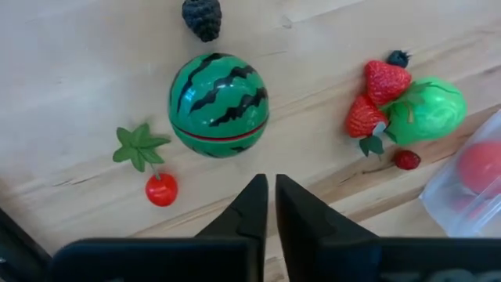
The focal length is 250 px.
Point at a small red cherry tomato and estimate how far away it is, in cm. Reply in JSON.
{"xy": [161, 189], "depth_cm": 19.1}
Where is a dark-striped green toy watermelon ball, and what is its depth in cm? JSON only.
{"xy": [218, 105], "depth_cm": 13.1}
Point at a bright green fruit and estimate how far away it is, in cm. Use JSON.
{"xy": [427, 110], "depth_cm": 18.8}
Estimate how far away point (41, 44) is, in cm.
14.9
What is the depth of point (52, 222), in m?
0.199
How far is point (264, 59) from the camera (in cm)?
18.5
